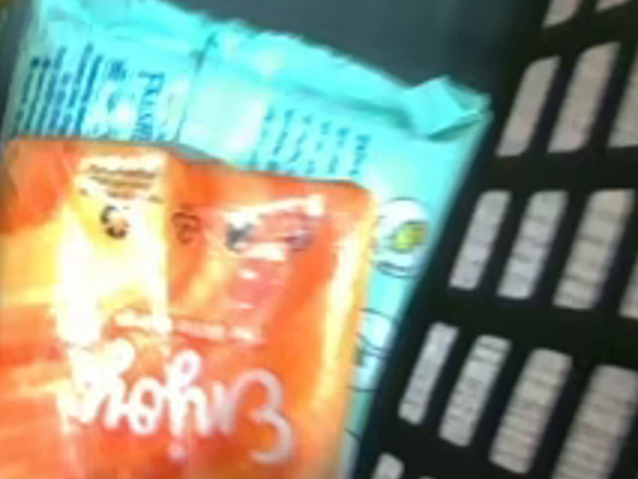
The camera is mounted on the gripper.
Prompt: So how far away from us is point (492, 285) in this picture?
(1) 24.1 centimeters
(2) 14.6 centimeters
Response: 1

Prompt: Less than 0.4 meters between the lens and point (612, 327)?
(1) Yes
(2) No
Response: 1

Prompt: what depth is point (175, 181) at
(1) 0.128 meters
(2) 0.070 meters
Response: 1

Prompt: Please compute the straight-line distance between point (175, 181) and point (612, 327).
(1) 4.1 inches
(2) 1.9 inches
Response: 1

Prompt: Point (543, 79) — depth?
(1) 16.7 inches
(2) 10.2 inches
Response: 2

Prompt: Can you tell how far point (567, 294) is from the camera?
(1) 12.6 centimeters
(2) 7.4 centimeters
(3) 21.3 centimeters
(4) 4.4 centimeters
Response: 3

